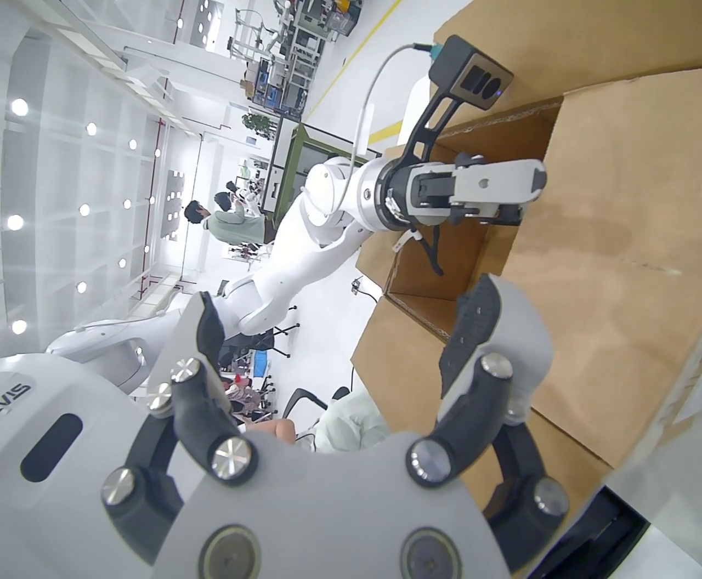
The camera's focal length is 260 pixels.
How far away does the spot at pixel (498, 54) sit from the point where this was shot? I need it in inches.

8.8 inches.

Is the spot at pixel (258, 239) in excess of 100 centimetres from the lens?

Yes.

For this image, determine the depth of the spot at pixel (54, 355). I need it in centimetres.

29.3 centimetres.

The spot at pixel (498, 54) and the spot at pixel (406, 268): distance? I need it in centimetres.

26.6 centimetres.

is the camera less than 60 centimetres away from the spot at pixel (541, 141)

Yes.

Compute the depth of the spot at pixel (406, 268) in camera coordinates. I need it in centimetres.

39.8 centimetres.

